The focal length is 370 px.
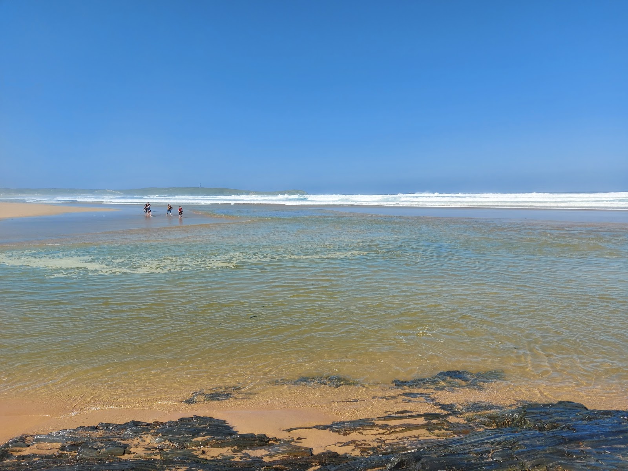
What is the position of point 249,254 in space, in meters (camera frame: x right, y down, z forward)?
(-2.05, 0.61, 11.73)

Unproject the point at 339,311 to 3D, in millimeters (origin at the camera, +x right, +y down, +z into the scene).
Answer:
(441, 1297, 6309)

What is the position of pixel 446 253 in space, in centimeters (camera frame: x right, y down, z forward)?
(417, 57, 1156)

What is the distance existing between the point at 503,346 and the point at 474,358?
0.62m

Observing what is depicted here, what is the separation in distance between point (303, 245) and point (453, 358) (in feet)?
30.4

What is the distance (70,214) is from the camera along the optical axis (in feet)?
102

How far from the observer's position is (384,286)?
778 centimetres

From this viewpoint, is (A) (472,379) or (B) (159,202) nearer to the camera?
(A) (472,379)

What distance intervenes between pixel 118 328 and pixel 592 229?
2098 centimetres

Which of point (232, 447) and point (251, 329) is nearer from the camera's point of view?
point (232, 447)

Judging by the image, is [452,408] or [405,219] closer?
[452,408]

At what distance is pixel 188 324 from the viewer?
18.8 ft

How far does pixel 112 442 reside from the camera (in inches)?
109

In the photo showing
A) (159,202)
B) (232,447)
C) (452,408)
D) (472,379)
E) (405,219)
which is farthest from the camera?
(159,202)

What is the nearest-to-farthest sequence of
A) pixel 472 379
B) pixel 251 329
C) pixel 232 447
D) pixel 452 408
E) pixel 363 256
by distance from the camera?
pixel 232 447 < pixel 452 408 < pixel 472 379 < pixel 251 329 < pixel 363 256

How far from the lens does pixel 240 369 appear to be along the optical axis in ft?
14.3

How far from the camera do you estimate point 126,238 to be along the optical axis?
53.5 ft

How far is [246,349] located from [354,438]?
234 centimetres

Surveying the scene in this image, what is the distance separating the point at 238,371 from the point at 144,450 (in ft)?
5.46

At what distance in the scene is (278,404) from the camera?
359 cm

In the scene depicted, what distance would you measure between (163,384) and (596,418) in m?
4.07

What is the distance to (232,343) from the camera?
200 inches

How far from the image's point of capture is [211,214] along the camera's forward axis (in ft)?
107
